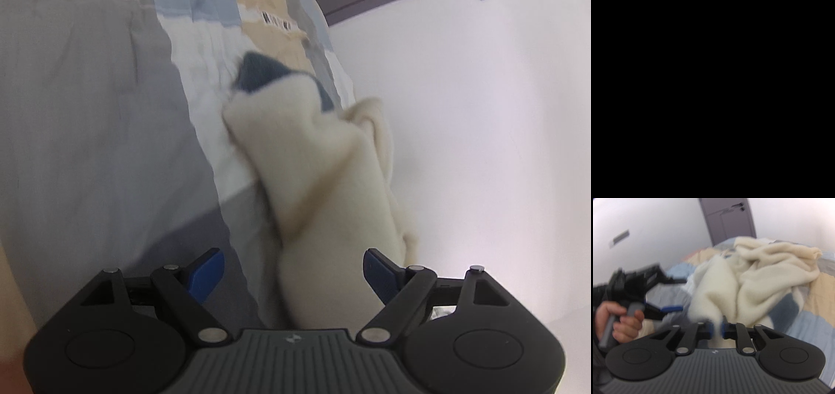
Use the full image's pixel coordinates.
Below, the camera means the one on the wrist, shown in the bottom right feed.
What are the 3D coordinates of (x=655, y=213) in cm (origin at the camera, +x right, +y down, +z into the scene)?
(-92.1, -121.4, 118.7)

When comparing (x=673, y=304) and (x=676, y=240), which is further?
(x=676, y=240)

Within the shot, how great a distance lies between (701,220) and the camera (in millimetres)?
1670

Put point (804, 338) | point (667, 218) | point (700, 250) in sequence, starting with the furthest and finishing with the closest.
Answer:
point (667, 218), point (700, 250), point (804, 338)

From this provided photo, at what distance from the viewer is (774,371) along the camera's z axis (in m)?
0.038

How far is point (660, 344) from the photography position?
5.8 cm

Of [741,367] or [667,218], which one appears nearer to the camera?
[741,367]

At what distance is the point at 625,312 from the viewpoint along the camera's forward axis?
0.150 m

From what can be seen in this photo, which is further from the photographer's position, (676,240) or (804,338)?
(676,240)

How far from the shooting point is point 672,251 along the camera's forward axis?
5.250 feet

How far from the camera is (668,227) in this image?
4.622 feet

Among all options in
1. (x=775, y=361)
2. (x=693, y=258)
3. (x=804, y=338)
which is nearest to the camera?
(x=775, y=361)

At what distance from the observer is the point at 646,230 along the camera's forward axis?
1.232 meters

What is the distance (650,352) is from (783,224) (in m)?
1.316

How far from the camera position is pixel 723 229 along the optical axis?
1.538 m

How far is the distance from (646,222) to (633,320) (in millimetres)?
1735

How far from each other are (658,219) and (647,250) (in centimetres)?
51.0

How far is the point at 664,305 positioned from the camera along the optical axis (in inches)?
15.25

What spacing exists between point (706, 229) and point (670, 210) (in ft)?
2.494

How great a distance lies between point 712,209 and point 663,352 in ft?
6.375

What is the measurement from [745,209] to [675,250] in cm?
121.6

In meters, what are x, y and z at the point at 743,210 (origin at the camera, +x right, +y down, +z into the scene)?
(0.342, -1.029, 1.087)

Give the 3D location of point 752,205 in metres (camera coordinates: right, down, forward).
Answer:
(0.423, -1.012, 0.961)
